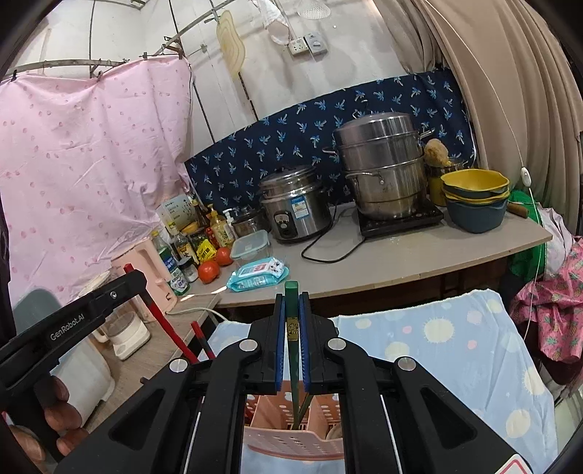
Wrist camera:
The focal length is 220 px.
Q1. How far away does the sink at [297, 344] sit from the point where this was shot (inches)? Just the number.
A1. not in this picture

Q2. If I'm looking through this camera, how far away is the point at [422, 261] (inches)? Just the number.
A2. 19.8

Q3. Depth comparison between the point at [254, 430] and the light blue dotted cloth at [455, 346]: which is farther?
A3. light blue dotted cloth at [455, 346]

